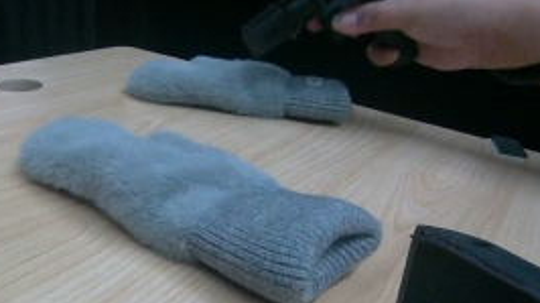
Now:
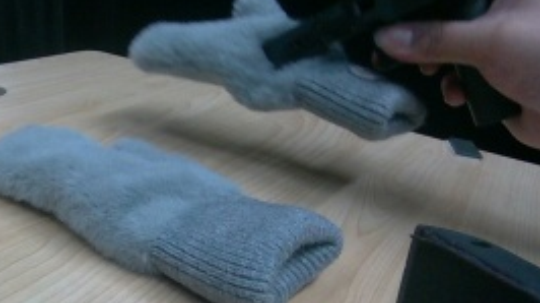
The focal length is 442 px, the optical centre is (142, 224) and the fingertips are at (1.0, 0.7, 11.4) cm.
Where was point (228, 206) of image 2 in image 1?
[266, 196]
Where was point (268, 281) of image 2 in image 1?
[308, 269]
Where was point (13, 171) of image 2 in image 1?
[53, 160]
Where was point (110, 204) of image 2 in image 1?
[149, 192]
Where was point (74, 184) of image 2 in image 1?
[113, 172]
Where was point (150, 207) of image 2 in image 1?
[188, 196]
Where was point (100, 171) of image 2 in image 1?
[139, 160]
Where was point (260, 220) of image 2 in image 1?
[299, 210]
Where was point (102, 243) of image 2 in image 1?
[140, 230]
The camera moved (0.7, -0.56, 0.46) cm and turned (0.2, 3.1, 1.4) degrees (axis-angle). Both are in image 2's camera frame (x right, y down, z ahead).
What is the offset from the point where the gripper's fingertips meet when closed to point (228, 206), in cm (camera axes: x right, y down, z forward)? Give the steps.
Match in image 1: (266, 196)
Lens distortion: small
Corrected for the turn = (266, 196) rotated by (-0.2, -3.1, -1.4) degrees = (240, 195)
Shift in x = 240 - 228 = 12 px
Pixels from centre = 240 - 142 = 98 px
Depth = (focal length × move right - pixels from centre × move ahead) / shift = (442 × 0.7 - 98 × 0.46) / 12 = (309.4 - 45.08) / 12 = 264.32 / 12 = 22.0 cm
Right of the camera = (x - centre x) × depth / focal length = (228 - 142) × 22.0 / 442 = 4.3 cm
Down from the camera = (y - centre y) × depth / focal length = (206 - 224) × 22.0 / 442 = -0.9 cm
From the fingertips = (right, down, depth) - fingertips = (4.3, -0.9, 22.0) - (1.0, 0.7, 11.4) = (3.3, -1.6, 10.6) cm
Would the fingertips close on that exact spot? no
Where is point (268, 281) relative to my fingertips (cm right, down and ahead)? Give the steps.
Match in image 1: (308, 269)
Lens distortion: small
Corrected for the turn = (308, 269) rotated by (-0.2, -3.1, -1.4) degrees = (282, 266)
Shift in y = 266 - 281 = -15 px
Pixels from centre = 266 - 224 = 42 px
Depth = (focal length × move down - pixels from centre × move ahead) / shift = (442 × (-0.56) - 42 × 0.46) / (-15) = (-247.52 - 19.32) / (-15) = -266.84 / (-15) = 17.8 cm
Right of the camera = (x - centre x) × depth / focal length = (268 - 142) × 17.8 / 442 = 5.1 cm
Down from the camera = (y - centre y) × depth / focal length = (281 - 224) × 17.8 / 442 = 2.3 cm
From the fingertips = (right, down, depth) - fingertips = (5.1, 2.3, 17.8) - (1.0, 0.7, 11.4) = (4.1, 1.6, 6.4) cm
Would the fingertips close on that exact spot? no
